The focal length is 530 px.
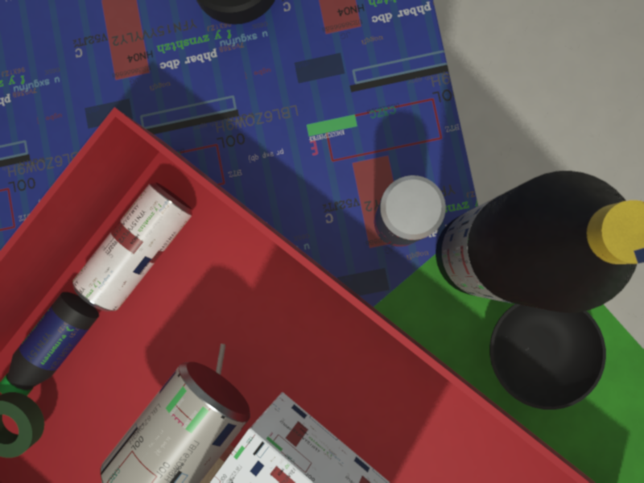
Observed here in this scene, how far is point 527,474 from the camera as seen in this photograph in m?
0.542

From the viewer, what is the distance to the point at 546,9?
140.4 centimetres

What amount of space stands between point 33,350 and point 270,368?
238 mm

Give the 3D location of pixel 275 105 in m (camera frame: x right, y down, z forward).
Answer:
(-0.051, -0.148, 0.581)

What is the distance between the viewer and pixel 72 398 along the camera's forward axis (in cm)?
57.2

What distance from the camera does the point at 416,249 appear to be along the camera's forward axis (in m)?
0.564

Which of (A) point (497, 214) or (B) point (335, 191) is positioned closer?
(A) point (497, 214)

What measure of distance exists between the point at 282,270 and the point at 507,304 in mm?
239

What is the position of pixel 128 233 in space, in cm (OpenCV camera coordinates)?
(-19.1, -0.8, 52.4)

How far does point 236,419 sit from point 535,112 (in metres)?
1.248

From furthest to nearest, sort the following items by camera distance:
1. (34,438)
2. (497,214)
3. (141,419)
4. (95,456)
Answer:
(95,456) → (34,438) → (141,419) → (497,214)

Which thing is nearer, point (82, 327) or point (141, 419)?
point (141, 419)

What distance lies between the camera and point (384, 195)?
0.438m

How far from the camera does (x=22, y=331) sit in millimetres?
579

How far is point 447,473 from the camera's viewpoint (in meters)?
0.546

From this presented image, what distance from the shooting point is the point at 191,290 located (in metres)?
0.571

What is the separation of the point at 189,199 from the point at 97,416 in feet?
0.828
